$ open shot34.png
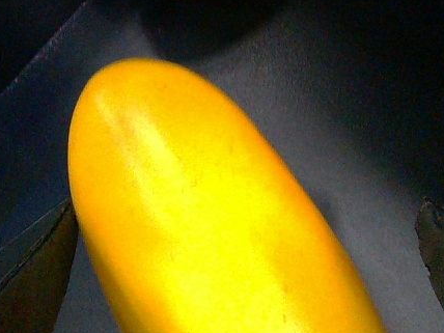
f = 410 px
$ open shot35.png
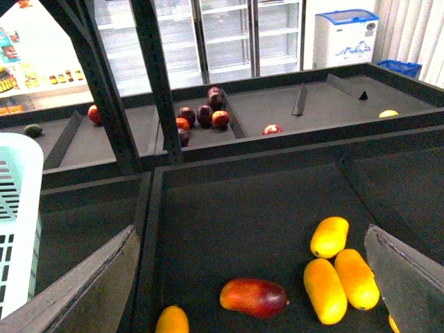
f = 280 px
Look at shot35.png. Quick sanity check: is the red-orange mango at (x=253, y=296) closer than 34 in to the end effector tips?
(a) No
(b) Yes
b
